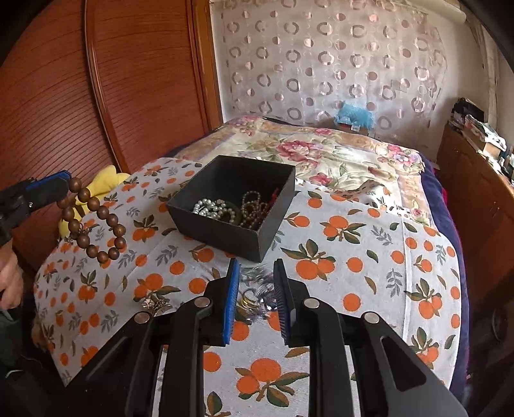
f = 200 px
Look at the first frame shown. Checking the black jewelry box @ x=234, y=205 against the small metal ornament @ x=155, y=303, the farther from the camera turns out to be the black jewelry box.
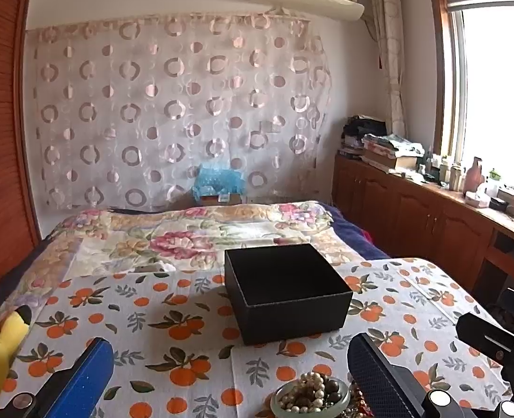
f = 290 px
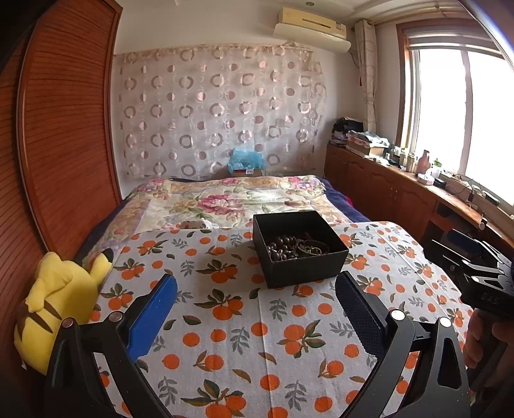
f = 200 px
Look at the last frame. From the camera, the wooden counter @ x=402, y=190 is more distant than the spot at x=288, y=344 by 99.9 cm.
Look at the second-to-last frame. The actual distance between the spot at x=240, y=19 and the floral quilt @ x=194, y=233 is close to 167.0 cm.
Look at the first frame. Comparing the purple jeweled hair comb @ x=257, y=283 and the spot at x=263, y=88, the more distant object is the spot at x=263, y=88.
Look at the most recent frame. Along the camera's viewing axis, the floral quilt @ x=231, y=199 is 121.5 cm out.
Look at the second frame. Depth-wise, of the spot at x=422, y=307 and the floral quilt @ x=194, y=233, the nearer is the spot at x=422, y=307.
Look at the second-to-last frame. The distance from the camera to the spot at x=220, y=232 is 131.2 cm.
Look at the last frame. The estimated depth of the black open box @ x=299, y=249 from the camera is 32.8 cm.
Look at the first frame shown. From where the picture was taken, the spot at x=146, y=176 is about 40.4 cm away.
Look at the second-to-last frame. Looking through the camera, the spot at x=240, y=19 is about 186.3 cm away.
